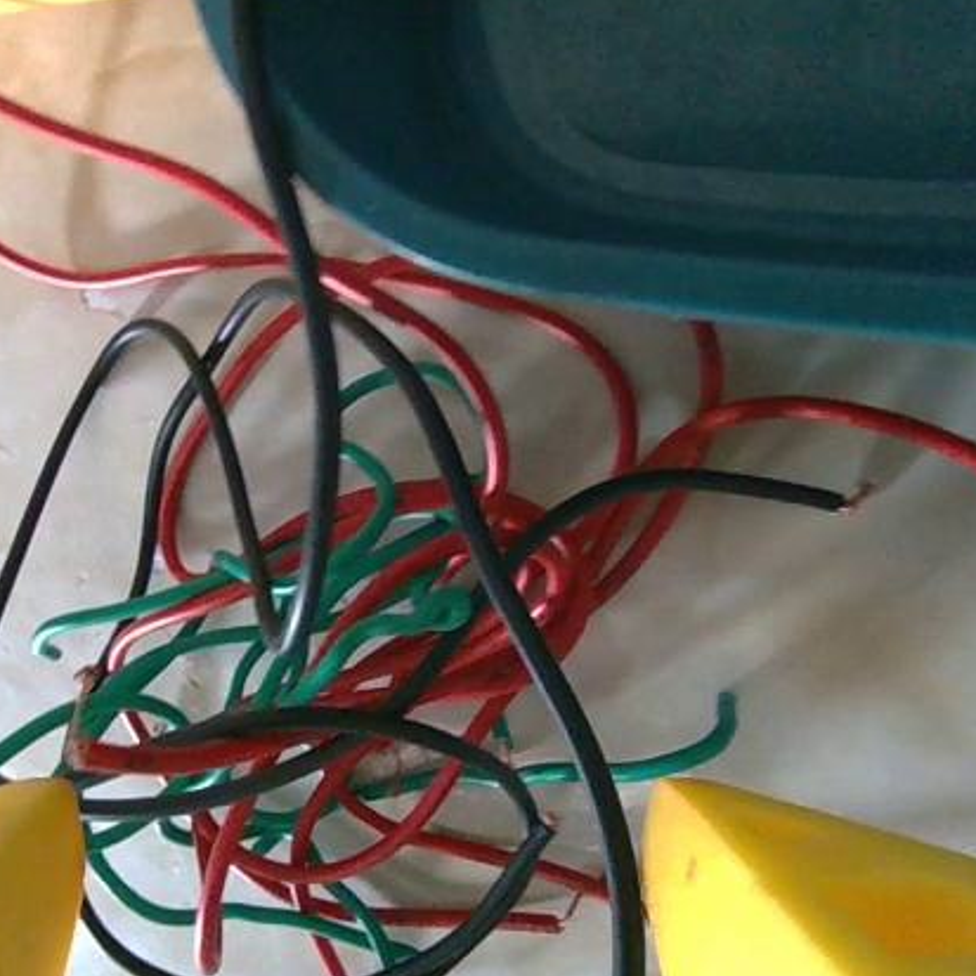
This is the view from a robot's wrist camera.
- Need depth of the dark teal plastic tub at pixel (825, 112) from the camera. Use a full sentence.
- The dark teal plastic tub has a depth from the camera of 13.3 cm.
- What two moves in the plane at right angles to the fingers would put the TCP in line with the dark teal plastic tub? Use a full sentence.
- The in-plane displacement between the gripper axis and the dark teal plastic tub amounts to 6.7 cm right and 6.2 cm up.
